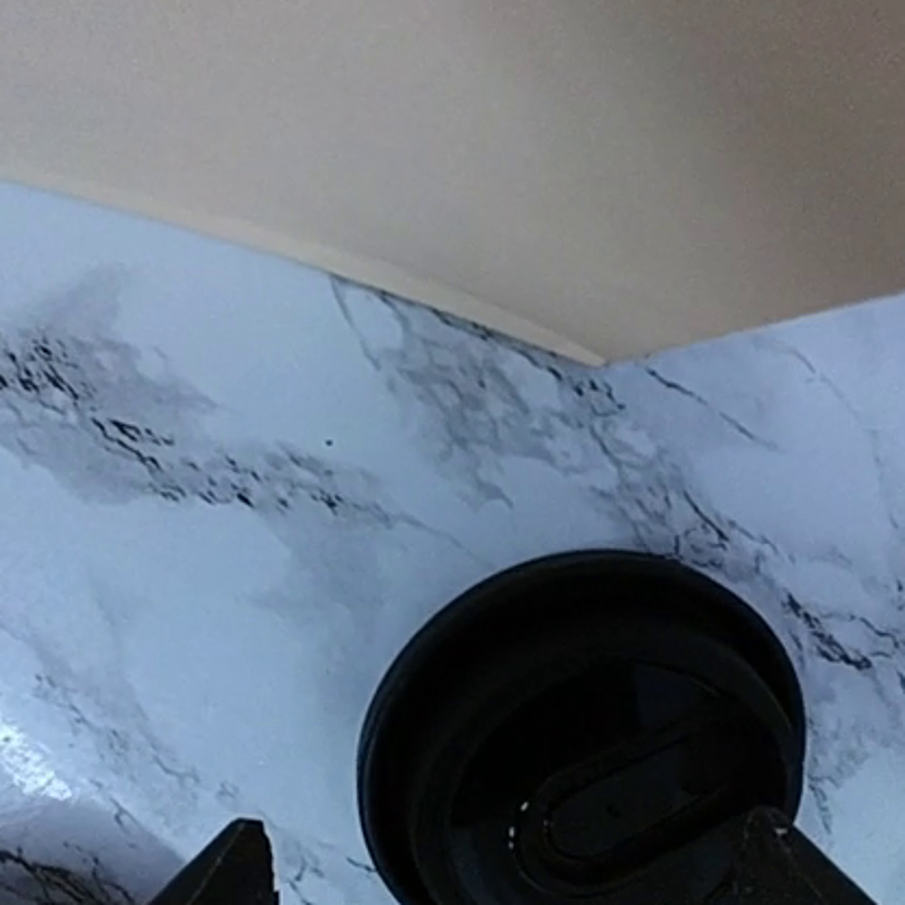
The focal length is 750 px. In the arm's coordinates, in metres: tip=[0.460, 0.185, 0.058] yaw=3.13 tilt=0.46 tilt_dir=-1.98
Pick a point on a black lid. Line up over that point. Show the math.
Black lid: pixel (575, 738)
Where the gripper would land: (471, 772)
Error right in the picture ≈ 0.018 m
Error up in the picture ≈ 0.004 m
Picture right, in the arm's axes = (cos(yaw), sin(yaw)) = (cos(3.13), sin(3.13)) = (-1.000, 0.012)
Picture up, in the arm's axes = (-sin(yaw), cos(yaw)) = (-0.012, -1.000)
Move = error right × picture right + error up × picture up = 0.018 × (-1.000, 0.012) + 0.004 × (-0.012, -1.000) = (-0.018, -0.004) m
New position = tip + move = (0.460, 0.185) + (-0.018, -0.004) = (0.442, 0.181) m
Length of the move = √((-0.018)² + (-0.004)²) = 0.018 m
Already lined up (within 0.02 m)? 0.018 < 0.02, so yes
